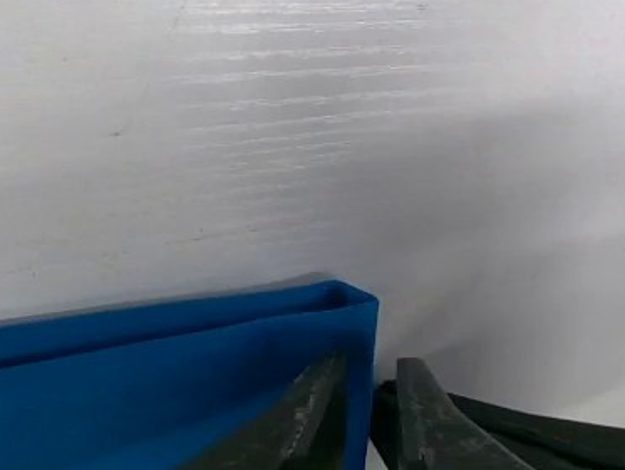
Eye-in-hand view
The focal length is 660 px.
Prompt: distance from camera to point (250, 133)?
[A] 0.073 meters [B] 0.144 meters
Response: B

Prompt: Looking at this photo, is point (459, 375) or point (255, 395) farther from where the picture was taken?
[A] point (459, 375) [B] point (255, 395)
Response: A

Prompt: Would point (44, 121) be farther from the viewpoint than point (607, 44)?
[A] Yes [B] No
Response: B

